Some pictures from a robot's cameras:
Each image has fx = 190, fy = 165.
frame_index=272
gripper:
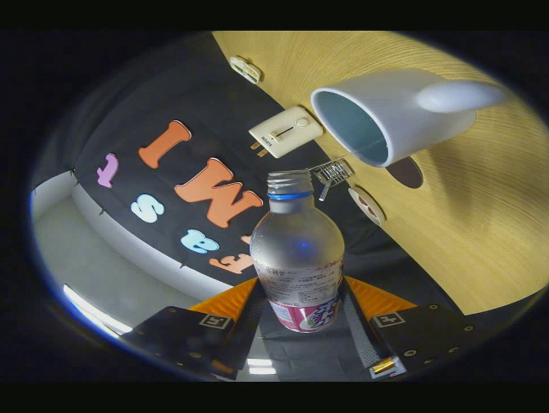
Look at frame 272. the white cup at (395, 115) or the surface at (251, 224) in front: white cup at (395, 115)
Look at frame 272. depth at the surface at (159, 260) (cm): 143.1
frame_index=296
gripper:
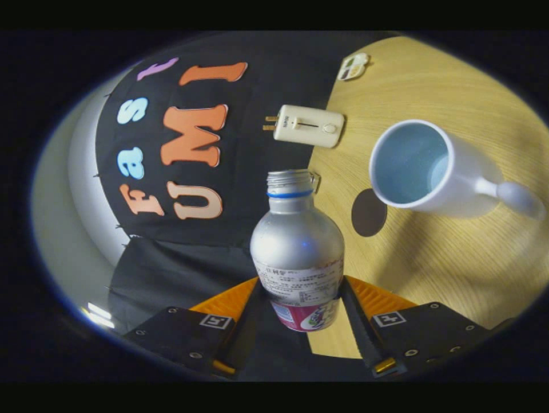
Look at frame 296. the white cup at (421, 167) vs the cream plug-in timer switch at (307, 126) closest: white cup
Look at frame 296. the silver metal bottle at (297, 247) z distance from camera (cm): 9.6
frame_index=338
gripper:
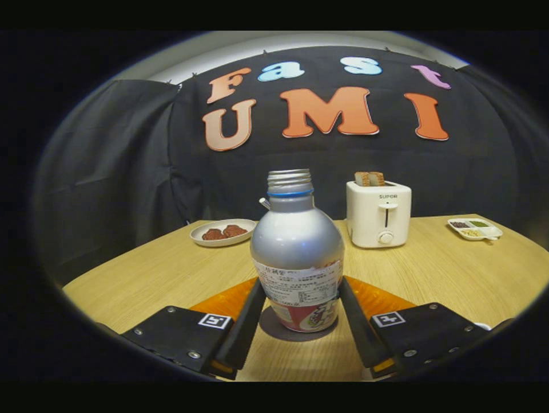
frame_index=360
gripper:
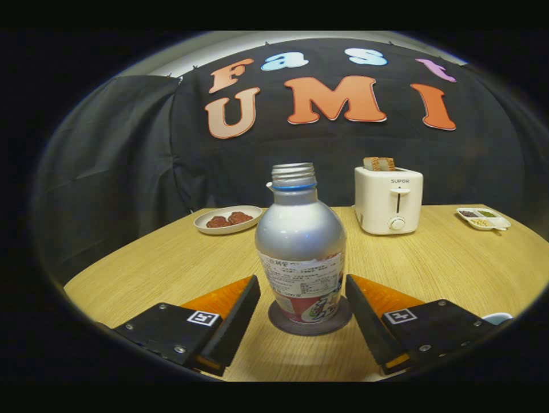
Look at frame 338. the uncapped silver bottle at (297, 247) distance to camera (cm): 9.7
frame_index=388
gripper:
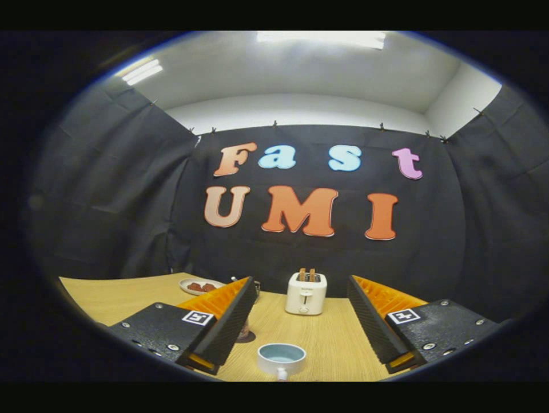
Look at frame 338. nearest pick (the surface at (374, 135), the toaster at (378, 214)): toaster at (378, 214)
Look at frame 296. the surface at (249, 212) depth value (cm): 112.5
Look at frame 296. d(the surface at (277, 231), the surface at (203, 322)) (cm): 6.8
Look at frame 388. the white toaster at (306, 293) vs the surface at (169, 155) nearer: white toaster at (306, 293)
